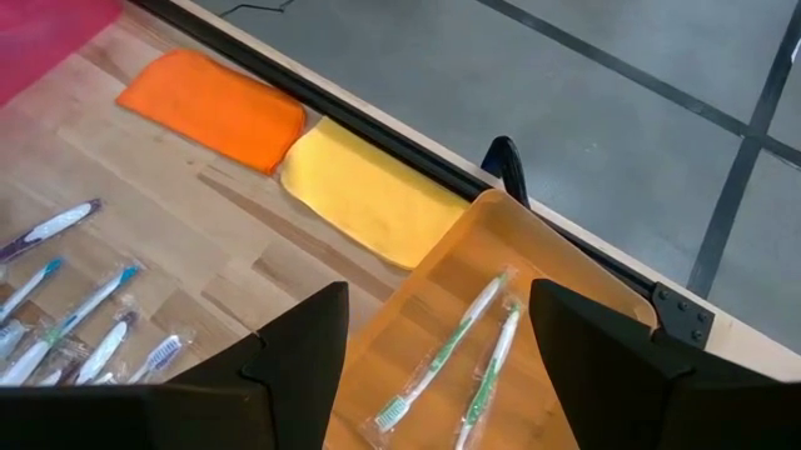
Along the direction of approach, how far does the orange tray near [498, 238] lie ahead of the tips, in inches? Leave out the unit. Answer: 11.3
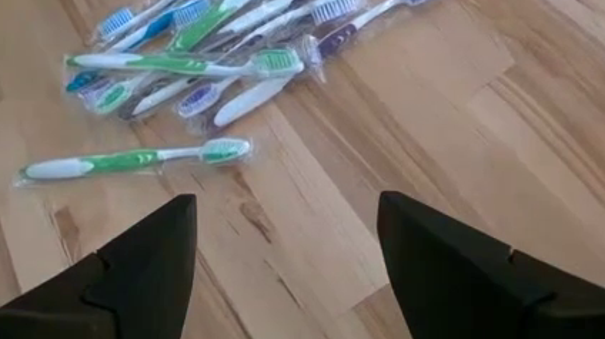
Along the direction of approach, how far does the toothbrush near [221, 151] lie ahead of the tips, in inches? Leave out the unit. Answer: 7.0
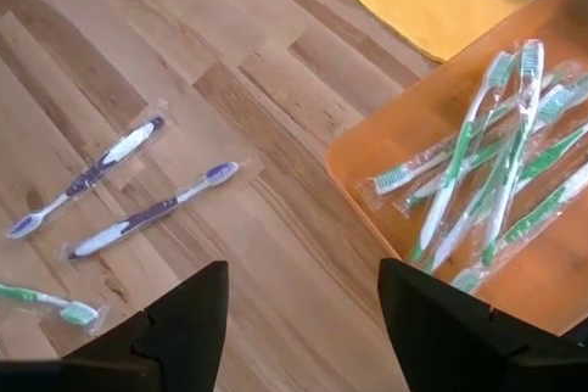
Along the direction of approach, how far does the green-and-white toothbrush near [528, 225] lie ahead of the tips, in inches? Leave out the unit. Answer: 7.4
